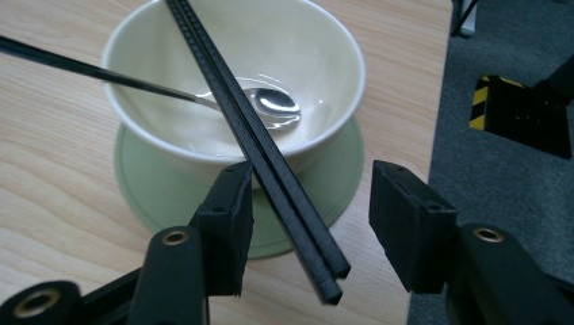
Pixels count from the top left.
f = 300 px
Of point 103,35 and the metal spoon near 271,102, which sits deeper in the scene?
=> point 103,35
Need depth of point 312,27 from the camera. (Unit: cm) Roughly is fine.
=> 17 centimetres
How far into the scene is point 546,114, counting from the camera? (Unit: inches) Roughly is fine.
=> 45 inches
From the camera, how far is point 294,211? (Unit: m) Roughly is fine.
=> 0.08 metres
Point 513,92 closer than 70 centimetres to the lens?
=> no
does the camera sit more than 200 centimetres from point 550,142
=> no
